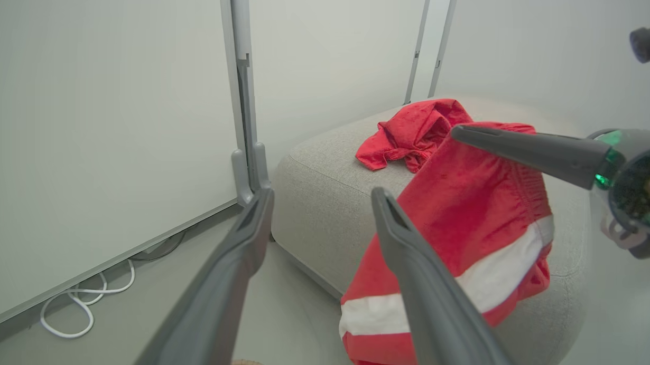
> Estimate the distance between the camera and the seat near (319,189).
~46.7 centimetres.
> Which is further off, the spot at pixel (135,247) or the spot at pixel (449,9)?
The spot at pixel (449,9).
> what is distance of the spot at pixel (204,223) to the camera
~83.8 centimetres.
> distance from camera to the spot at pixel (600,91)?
~88.0 centimetres.
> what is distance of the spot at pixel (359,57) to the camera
~101.9 centimetres.
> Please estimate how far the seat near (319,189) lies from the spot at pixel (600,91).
~117.1 centimetres.
